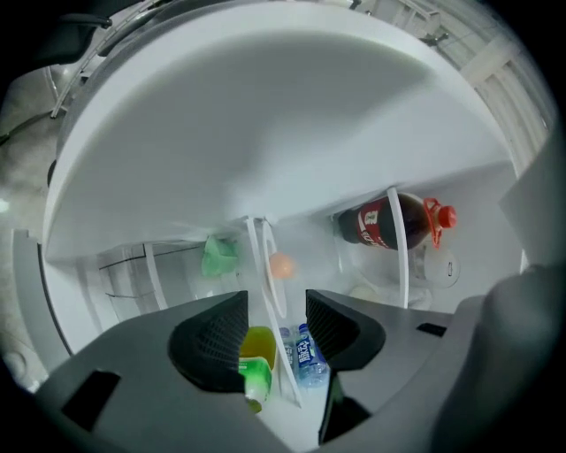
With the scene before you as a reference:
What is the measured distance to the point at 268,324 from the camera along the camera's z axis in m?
0.38

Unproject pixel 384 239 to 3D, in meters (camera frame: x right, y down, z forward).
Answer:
(0.181, 0.024, 0.202)

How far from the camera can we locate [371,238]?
237 millimetres

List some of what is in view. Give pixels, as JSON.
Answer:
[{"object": "egg", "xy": [279, 264]}]

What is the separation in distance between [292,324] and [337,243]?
322 millimetres

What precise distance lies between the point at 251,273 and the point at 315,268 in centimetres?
21.1

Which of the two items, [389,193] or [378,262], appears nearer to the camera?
[389,193]

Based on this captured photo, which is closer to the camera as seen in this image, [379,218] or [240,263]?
[379,218]

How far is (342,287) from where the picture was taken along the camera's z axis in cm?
42.5

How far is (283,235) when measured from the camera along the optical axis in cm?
42.8

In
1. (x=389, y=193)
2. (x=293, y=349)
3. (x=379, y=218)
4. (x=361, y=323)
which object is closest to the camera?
(x=361, y=323)

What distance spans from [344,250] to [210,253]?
407mm

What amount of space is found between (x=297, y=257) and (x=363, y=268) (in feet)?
0.78

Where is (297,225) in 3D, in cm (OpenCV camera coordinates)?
(5.1, -0.3, 42.9)

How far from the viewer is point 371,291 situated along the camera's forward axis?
336mm

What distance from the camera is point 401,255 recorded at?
15.8 centimetres

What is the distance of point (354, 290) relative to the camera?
39.1 cm

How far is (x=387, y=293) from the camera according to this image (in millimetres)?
297
